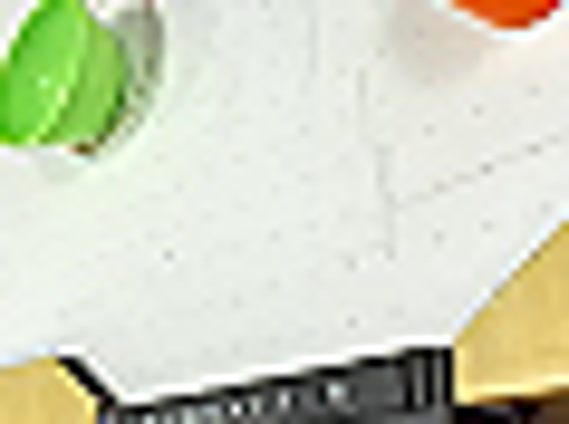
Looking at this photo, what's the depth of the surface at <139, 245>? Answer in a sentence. The distance from the camera to the surface at <139, 245> is 0.537 m.
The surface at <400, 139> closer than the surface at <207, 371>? yes
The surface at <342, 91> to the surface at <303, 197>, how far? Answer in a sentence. The distance separating the surface at <342, 91> and the surface at <303, 197> is roughly 0.057 m.
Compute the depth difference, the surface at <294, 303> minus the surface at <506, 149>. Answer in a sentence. From the camera, the surface at <294, 303> is more distant than the surface at <506, 149> by 0.075 m.
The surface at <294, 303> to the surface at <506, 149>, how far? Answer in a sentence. Measured in 3D, the distance from the surface at <294, 303> to the surface at <506, 149> is 0.133 m.
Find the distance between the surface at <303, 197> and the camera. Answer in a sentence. The z-distance from the camera to the surface at <303, 197> is 0.436 m.
